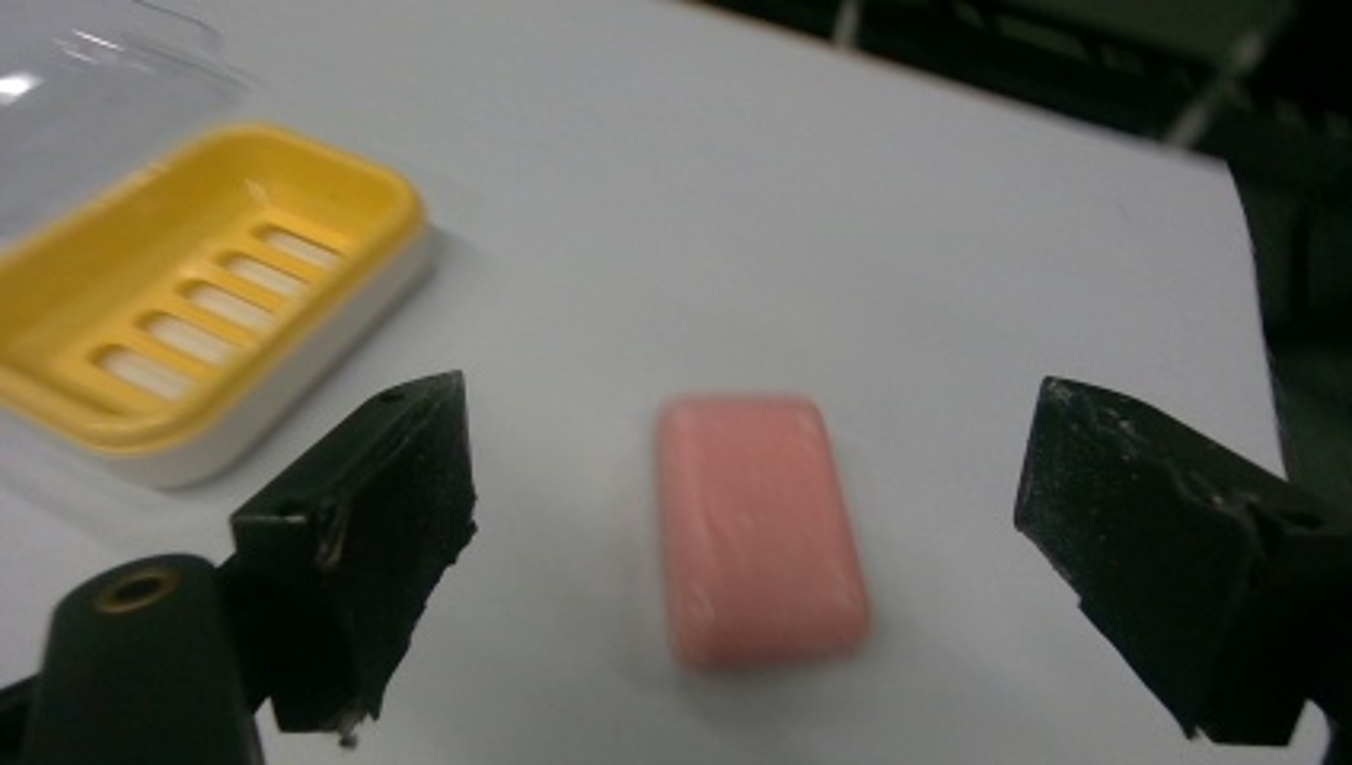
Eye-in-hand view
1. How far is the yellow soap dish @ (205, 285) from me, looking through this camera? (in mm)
244 millimeters.
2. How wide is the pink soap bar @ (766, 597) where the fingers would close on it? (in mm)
50 millimeters.
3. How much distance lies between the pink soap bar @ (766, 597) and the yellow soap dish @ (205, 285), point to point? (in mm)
220 millimeters.
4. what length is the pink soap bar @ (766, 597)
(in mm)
76 millimeters.
